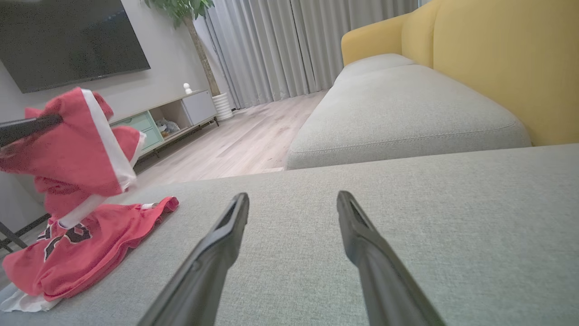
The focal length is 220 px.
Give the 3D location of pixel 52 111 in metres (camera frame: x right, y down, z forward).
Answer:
(-0.338, -0.100, 0.299)

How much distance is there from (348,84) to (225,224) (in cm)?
118.7

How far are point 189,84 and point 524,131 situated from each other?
3444 mm

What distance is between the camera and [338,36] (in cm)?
308.8

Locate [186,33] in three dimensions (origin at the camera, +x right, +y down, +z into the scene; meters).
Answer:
(-1.450, -2.063, 3.036)

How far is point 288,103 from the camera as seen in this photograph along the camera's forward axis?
3246 mm

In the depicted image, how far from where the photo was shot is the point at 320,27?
10.133 feet

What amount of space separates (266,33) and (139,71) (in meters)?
1.878

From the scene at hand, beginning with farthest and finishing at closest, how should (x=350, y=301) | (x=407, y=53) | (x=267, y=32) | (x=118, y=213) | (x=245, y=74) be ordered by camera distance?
(x=245, y=74)
(x=267, y=32)
(x=407, y=53)
(x=118, y=213)
(x=350, y=301)

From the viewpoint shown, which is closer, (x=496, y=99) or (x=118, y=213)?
(x=118, y=213)

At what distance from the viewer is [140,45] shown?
7.646 ft

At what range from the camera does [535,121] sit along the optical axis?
1.503 feet

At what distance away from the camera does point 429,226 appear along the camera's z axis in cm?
20.1

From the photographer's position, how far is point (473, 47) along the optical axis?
2.399 feet

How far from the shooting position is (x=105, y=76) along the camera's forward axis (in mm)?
2002

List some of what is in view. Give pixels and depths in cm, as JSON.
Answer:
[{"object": "dark television", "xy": [67, 41], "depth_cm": 170.3}, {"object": "yellow backrest", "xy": [498, 67], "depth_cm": 59.3}, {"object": "wooden floor", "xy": [235, 145], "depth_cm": 205.5}]

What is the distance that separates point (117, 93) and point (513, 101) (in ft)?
9.484

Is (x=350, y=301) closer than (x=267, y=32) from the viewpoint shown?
Yes
